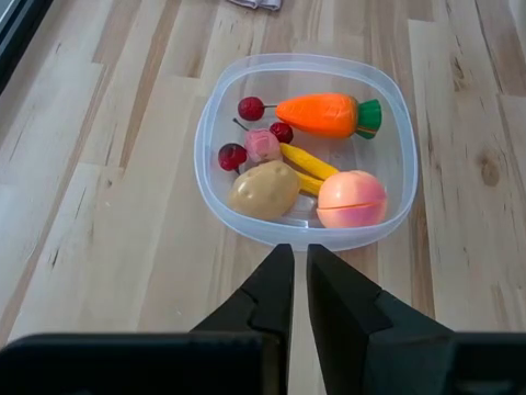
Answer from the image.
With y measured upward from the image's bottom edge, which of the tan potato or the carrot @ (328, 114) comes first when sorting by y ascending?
the tan potato
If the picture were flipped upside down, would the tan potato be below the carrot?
no
